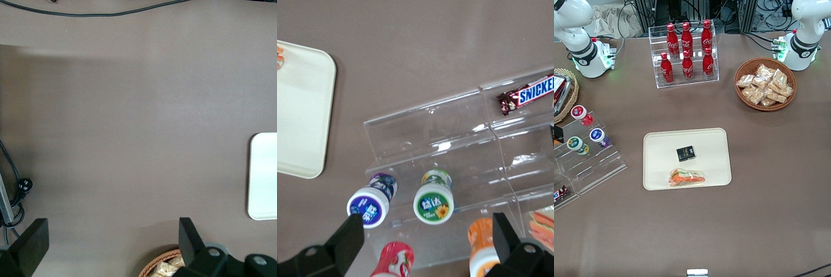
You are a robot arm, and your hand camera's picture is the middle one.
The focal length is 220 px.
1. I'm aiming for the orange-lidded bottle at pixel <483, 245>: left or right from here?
right
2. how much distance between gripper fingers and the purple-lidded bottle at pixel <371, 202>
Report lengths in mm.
176 mm
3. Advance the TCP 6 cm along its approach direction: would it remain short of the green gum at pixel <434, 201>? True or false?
true
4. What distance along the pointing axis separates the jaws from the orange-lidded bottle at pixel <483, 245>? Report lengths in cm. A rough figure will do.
10 cm
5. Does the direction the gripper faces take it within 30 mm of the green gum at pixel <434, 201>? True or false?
false
